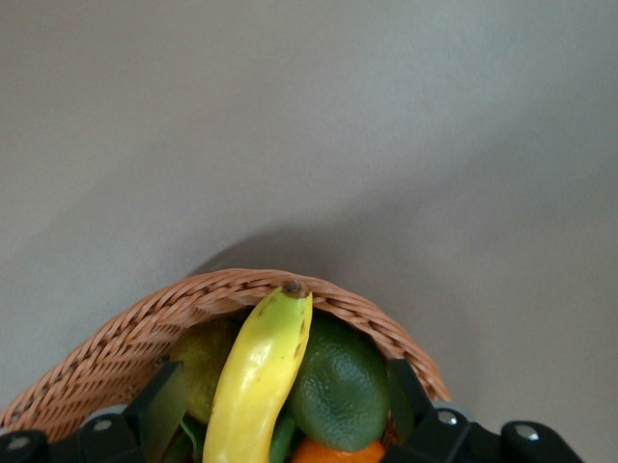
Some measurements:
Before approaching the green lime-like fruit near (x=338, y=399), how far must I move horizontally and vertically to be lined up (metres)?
Right by 0.026 metres, down by 0.038 metres
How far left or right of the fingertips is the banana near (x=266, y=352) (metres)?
Left by 0.011 metres
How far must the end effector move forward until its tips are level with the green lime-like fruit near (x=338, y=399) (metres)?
Roughly 0.039 metres
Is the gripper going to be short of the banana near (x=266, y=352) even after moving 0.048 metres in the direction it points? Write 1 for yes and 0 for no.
0
